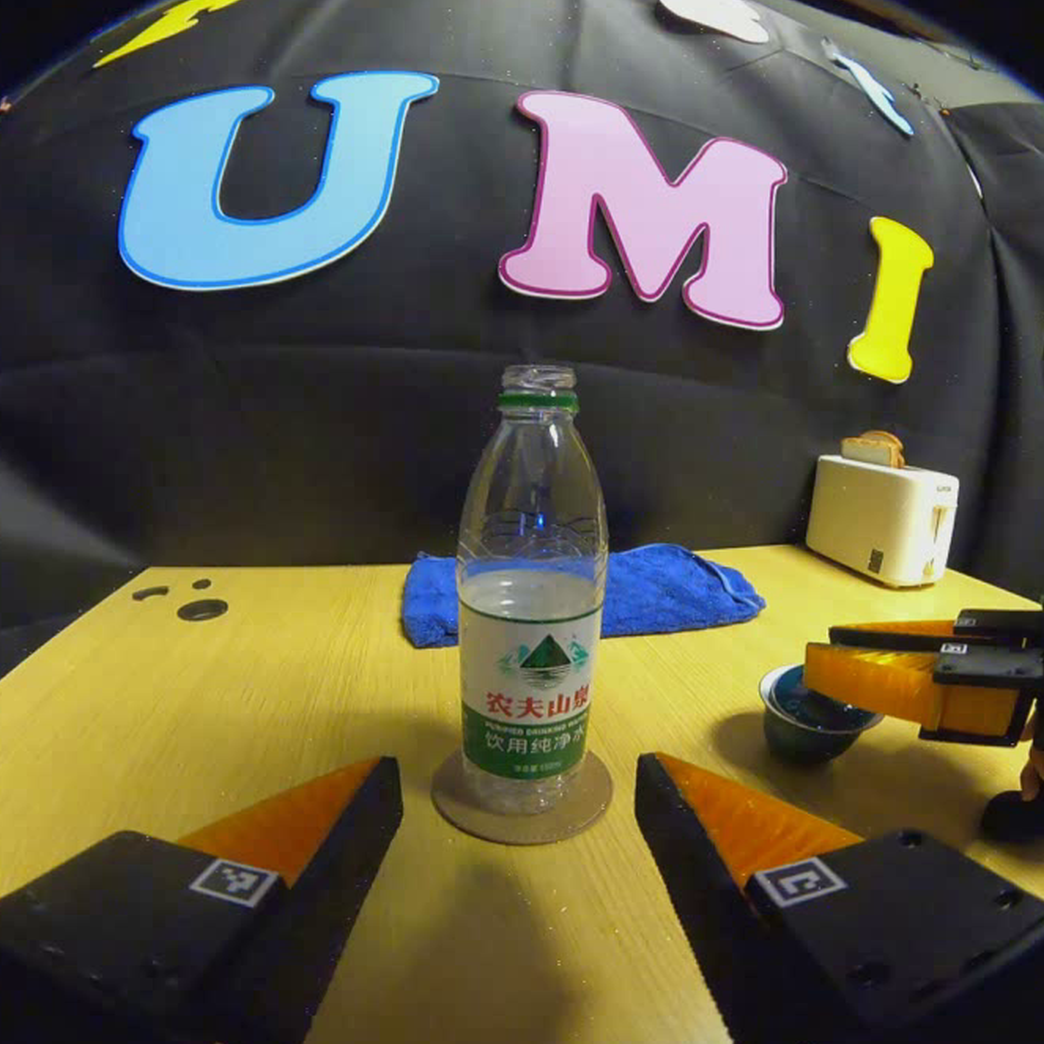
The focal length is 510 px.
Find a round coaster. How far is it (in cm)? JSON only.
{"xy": [522, 827], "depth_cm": 20.6}
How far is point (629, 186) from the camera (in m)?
0.41
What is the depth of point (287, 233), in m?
0.36
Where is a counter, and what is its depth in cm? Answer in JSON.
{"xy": [254, 714], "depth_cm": 28.1}
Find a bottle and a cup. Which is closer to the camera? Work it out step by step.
Bottle: pixel (529, 589), depth ~ 18.1 cm
Cup: pixel (807, 718), depth ~ 22.4 cm
Depths: 18.1 < 22.4
Closer: bottle
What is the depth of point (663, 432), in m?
0.56
